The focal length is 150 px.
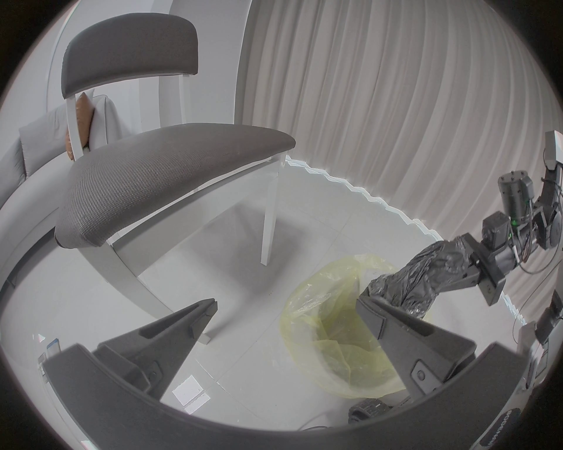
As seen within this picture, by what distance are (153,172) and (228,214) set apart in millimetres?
678

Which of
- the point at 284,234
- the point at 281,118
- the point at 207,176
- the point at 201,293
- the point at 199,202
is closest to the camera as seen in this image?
the point at 207,176

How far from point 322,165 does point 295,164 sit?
0.960 ft

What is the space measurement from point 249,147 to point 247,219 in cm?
58.3

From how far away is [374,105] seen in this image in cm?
89.0

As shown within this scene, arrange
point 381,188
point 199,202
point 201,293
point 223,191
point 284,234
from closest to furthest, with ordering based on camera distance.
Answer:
point 199,202, point 223,191, point 201,293, point 284,234, point 381,188

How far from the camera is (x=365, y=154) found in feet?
3.572

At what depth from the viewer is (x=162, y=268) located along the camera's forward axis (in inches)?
18.31

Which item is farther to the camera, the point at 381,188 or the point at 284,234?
the point at 381,188

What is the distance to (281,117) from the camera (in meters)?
1.333

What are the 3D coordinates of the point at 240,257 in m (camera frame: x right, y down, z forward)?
(-0.163, 0.123, 0.574)

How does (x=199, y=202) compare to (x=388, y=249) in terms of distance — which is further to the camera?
(x=388, y=249)

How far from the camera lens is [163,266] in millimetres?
472

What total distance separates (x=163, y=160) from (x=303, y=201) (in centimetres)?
90.1

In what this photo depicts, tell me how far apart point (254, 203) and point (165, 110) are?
1382 mm

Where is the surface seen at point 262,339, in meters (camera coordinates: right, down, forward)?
(-0.058, 0.325, 0.369)

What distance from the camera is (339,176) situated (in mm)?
1354

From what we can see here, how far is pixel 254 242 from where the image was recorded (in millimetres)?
645

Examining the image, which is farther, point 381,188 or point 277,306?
point 381,188

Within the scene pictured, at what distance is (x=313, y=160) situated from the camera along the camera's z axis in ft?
4.592

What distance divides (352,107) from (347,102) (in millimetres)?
80

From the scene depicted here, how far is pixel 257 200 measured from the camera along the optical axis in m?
0.890

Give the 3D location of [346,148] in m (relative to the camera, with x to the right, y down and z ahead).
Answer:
(0.557, -0.673, 1.178)
